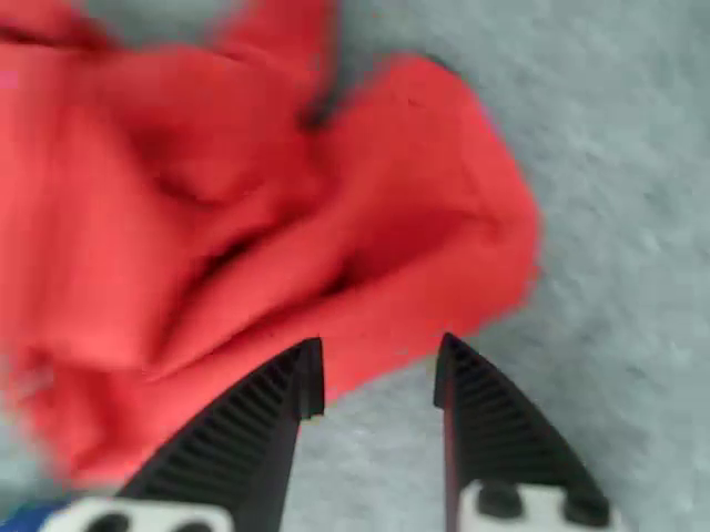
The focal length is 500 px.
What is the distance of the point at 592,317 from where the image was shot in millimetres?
194

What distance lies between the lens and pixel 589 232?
7.07 inches

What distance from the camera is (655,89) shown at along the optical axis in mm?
160

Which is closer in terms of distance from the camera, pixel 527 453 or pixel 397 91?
pixel 527 453

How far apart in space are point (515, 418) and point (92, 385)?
7.08 inches

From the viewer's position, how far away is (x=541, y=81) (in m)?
0.160

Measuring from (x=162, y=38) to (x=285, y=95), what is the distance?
42 millimetres

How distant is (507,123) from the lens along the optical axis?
16.5 centimetres

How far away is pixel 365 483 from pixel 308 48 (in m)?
0.186

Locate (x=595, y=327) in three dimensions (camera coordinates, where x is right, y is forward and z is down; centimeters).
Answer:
(9.6, 19.6, 2.6)

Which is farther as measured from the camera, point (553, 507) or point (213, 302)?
point (213, 302)

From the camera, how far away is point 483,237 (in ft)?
0.590

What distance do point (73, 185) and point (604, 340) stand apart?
20.3 centimetres

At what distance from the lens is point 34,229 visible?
0.595ft

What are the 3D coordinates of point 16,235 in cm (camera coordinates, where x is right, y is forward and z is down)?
(-11.8, 18.2, -0.9)

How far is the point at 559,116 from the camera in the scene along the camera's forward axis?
0.537ft

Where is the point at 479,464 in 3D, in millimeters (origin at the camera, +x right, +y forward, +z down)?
(22, 83, 34)

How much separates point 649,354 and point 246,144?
174 millimetres

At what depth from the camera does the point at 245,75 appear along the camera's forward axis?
6.34 inches

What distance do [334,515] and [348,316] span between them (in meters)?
0.114
